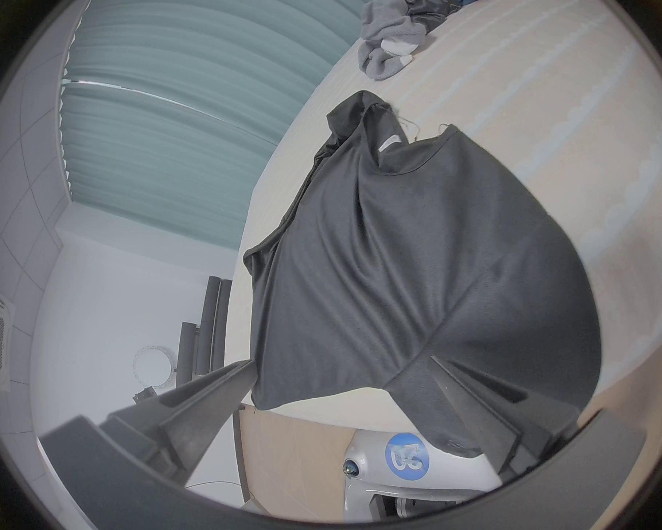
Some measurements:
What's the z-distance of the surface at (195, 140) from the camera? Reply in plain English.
122.9 centimetres, roughly.
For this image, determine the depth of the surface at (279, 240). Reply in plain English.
The surface at (279, 240) sits about 45.5 centimetres away.
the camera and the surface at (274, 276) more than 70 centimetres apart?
No
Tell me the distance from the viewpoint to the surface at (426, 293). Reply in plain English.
Close to 14.2 centimetres.
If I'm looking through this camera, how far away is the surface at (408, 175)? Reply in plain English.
Estimated at 18.4 centimetres.
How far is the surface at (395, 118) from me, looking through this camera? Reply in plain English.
Depth: 22.1 centimetres.
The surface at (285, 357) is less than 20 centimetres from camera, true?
No
